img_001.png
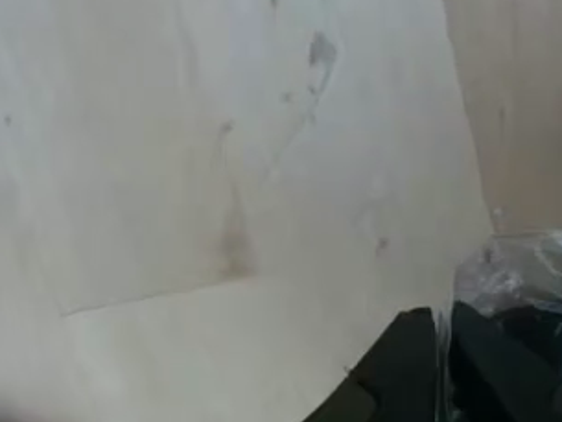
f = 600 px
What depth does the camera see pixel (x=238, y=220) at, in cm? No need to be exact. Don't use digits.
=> twelve centimetres
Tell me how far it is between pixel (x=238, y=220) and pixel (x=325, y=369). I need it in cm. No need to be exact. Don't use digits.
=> three centimetres
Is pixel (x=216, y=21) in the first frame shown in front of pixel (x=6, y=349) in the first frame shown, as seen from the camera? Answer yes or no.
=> yes
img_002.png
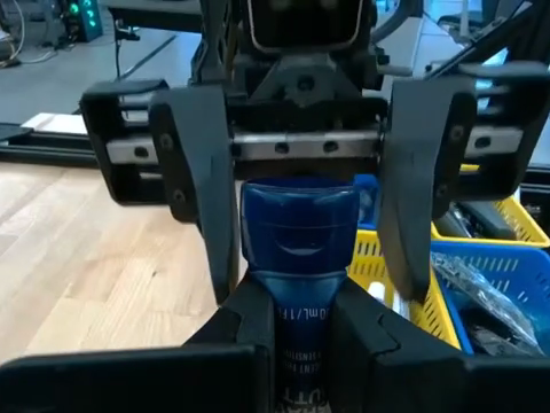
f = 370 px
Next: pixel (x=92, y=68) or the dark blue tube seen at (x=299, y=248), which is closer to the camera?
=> the dark blue tube seen at (x=299, y=248)
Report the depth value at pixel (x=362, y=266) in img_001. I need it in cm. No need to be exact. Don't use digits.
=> eleven centimetres
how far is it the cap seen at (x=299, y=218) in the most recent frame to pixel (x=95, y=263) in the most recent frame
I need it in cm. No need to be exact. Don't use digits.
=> thirty-eight centimetres
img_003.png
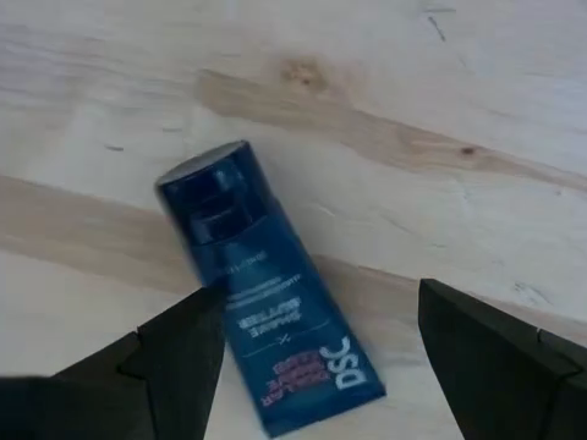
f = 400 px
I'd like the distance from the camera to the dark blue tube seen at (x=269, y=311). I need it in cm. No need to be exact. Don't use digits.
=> twelve centimetres
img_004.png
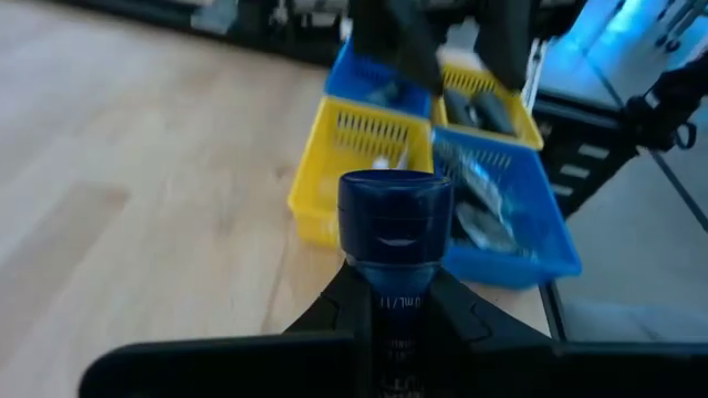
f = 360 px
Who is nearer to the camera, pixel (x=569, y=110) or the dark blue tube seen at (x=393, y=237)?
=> the dark blue tube seen at (x=393, y=237)
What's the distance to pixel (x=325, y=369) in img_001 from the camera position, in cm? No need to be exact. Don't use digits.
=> twelve centimetres
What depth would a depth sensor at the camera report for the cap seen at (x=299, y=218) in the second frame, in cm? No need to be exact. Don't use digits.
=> eight centimetres
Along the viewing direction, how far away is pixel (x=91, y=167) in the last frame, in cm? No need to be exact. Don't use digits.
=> thirty-two centimetres
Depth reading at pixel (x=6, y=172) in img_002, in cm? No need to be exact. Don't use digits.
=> fifty-two centimetres
